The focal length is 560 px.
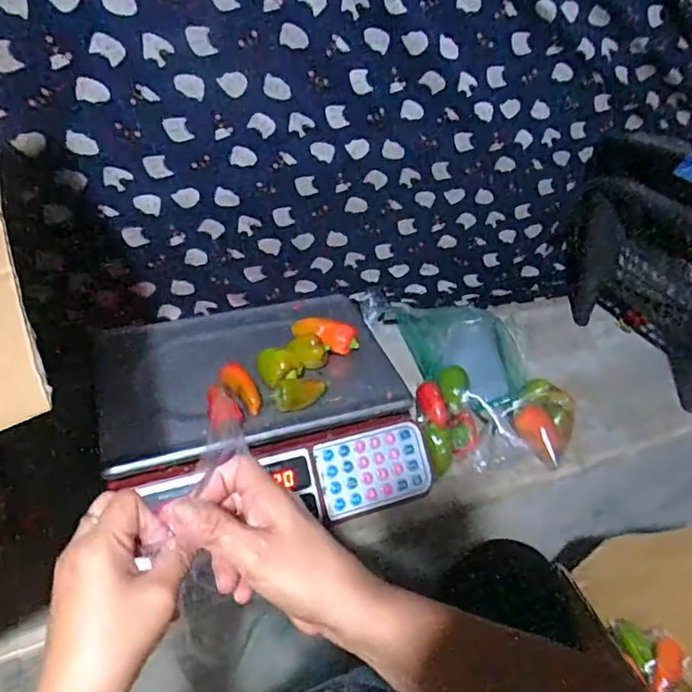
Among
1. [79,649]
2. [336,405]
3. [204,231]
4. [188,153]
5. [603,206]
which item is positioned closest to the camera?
[79,649]

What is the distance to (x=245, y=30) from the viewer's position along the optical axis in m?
0.644

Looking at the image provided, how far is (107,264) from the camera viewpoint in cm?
74.9

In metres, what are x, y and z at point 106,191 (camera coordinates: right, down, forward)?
(-0.297, -0.191, 0.697)

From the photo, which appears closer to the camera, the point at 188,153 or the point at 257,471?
the point at 257,471

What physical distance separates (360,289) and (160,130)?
403mm

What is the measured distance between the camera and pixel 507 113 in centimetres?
84.8

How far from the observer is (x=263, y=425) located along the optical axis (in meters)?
0.611

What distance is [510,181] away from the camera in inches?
36.79

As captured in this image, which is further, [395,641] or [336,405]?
[336,405]

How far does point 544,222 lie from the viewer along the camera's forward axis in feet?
3.292

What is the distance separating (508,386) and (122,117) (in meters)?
0.621

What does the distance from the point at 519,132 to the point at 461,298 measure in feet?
0.967

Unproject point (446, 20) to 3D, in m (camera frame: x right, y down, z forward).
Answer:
(0.129, -0.418, 0.723)

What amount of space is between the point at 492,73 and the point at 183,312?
1.850 feet

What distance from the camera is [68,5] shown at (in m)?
0.562

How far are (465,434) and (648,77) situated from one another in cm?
66.0

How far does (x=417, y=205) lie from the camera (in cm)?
88.9

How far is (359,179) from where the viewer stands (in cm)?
82.6

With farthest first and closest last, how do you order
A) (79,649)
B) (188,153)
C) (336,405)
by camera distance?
(188,153)
(336,405)
(79,649)

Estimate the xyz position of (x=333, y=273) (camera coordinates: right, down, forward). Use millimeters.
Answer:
(-20, -117, 915)

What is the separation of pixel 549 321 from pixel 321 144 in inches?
19.79

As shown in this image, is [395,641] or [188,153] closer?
[395,641]
